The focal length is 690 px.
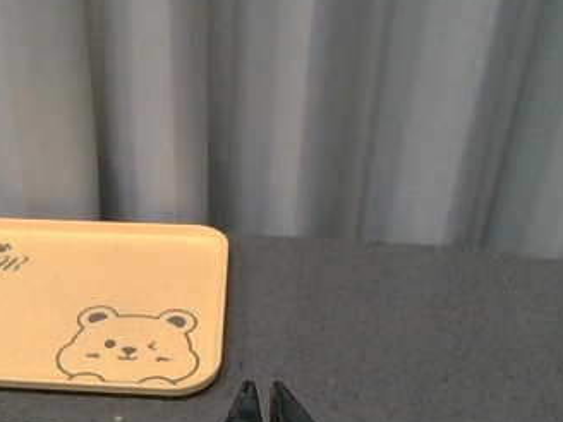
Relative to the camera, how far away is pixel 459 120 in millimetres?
642

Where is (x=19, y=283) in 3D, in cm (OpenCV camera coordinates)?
(-23.2, 6.4, 58.1)

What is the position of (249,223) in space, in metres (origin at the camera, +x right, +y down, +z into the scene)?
(-0.034, 0.014, 0.721)

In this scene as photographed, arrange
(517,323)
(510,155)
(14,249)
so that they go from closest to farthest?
(517,323), (14,249), (510,155)

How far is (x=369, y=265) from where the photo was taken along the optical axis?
65.5 centimetres

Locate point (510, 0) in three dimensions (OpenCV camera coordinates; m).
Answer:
(0.185, -0.172, 0.598)

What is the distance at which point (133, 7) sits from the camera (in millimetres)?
590

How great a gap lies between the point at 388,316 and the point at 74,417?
10.61 inches

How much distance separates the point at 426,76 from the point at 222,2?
0.194 metres

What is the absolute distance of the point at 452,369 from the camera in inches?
20.63

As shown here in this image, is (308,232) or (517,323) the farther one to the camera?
(308,232)

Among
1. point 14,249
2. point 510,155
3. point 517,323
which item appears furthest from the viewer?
point 510,155

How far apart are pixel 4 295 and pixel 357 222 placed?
0.367 metres

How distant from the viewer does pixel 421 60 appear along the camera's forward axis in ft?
2.078

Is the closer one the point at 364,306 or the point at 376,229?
the point at 364,306

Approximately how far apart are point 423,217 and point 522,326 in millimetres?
154

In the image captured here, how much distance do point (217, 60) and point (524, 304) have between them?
348 millimetres

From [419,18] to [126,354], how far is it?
0.382 m

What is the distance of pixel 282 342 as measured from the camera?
53.7 centimetres

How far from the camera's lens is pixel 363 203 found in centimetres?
72.5

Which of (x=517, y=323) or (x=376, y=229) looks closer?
(x=517, y=323)

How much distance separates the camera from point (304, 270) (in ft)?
2.100

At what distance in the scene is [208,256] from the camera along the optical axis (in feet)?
2.112
